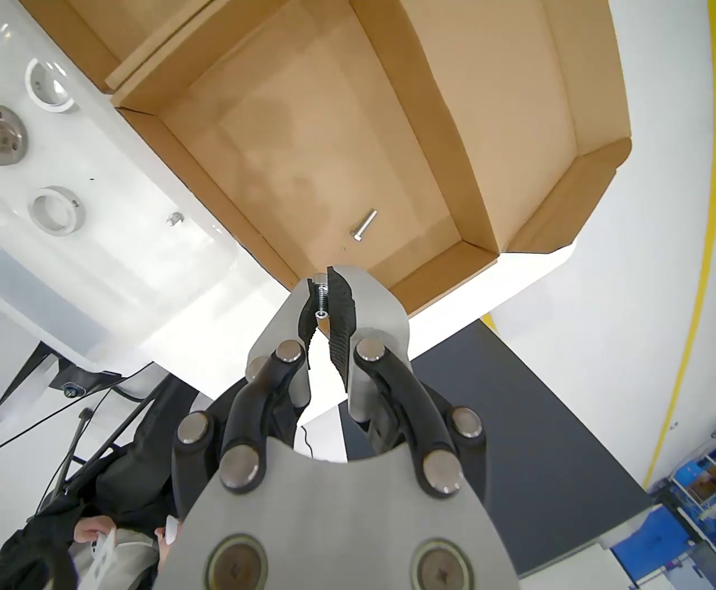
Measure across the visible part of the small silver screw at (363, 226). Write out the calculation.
Real span ≈ 4.0 cm
Edge pixels: (354, 238), (377, 212)
Span in pixels = sqrt((377 - 354)^2 + (238 - 212)^2) = 35 px
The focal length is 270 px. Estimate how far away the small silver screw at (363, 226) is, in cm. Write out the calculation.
Distance from the camera = focal length * real span / span in pixels = 270 * 4.0 / 35 = 30.9 cm
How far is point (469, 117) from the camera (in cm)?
22.9
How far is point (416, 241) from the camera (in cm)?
34.0
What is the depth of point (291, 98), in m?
0.252
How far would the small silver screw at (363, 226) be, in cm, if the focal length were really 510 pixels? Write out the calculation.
Distance from the camera = focal length * real span / span in pixels = 510 * 4.0 / 35 = 58.3 cm
